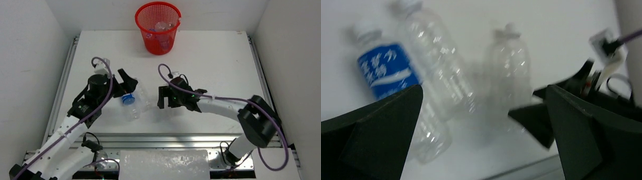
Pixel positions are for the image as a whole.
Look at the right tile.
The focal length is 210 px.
teleop check: sideways distance from claw to the blue label seen at x=383, y=68?
1: 12.9 cm left 2: 12.9 cm right

1: 12.9 cm left

Would moving the gripper 20 cm in its pointing direction leave it still before the blue label seen at x=383, y=68?
1: Yes 2: No

2: No

